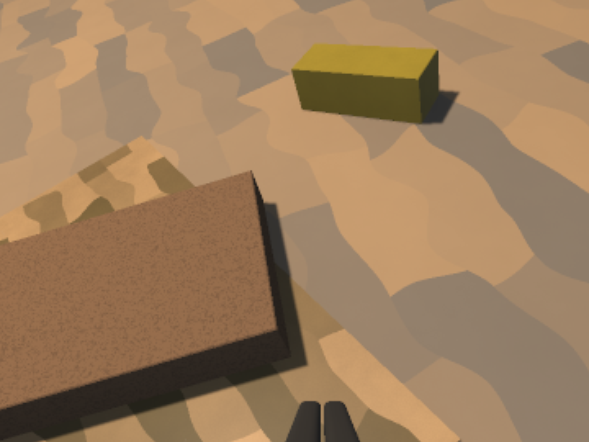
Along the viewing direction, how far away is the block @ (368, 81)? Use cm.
38 cm
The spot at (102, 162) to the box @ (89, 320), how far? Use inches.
8 in
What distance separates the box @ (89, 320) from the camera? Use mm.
282 mm
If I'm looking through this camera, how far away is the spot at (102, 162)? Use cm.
45 cm
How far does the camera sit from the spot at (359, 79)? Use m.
0.38 m
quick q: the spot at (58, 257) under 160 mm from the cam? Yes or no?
no
